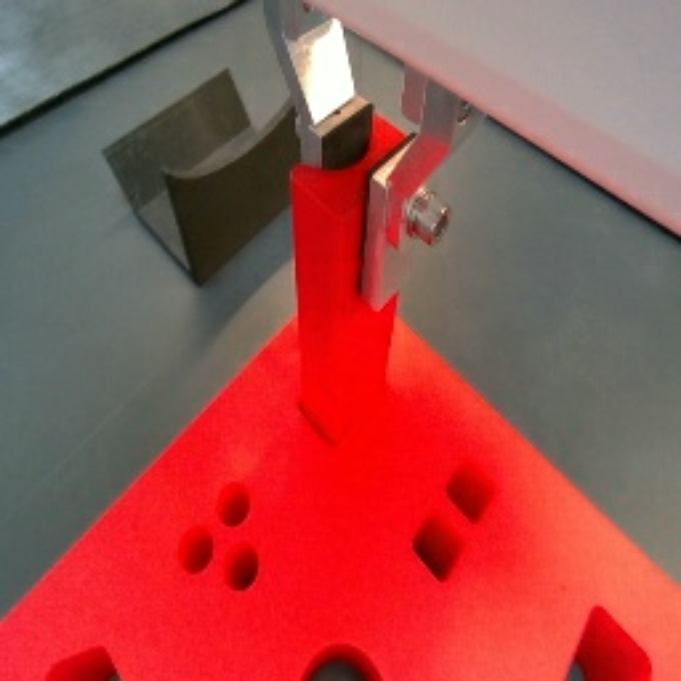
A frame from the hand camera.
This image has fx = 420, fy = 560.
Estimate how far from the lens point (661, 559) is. approximately 8.8 inches
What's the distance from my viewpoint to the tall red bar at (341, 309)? approximately 6.0 inches
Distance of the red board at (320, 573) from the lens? approximately 6.8 inches
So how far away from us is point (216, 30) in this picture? approximately 17.8 inches
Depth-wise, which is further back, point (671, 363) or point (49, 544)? point (671, 363)
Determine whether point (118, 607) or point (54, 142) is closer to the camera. point (118, 607)
